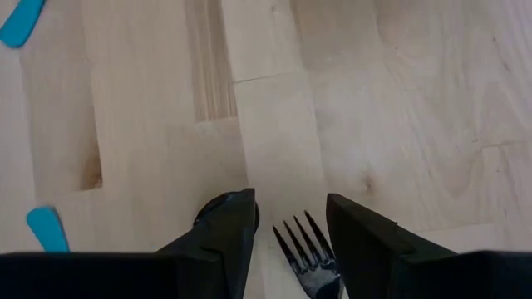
Input: To keep clear of the light-blue handle at pixel (17, 27), which way should the gripper head, right or left, from the camera's view?
Output: right
Input: If the light-blue handle at pixel (17, 27) were pushed to the left in the image, would it end up nearer the photo's centre?
Output: no
